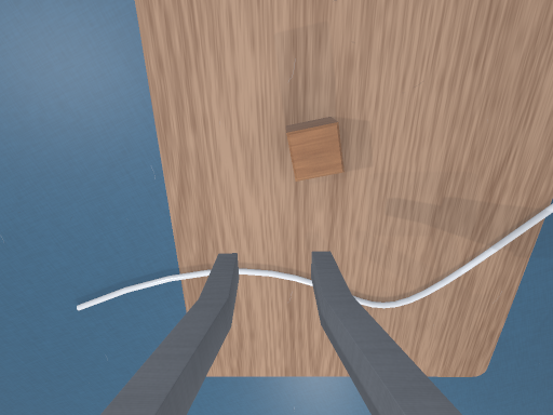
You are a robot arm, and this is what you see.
| Distance (the point at (500, 338), the block @ (315, 148)) | 0.279 m |
| the block @ (315, 148) camera depth | 0.188 m |
| the point at (262, 67) / the point at (394, 122) distance | 0.100 m |
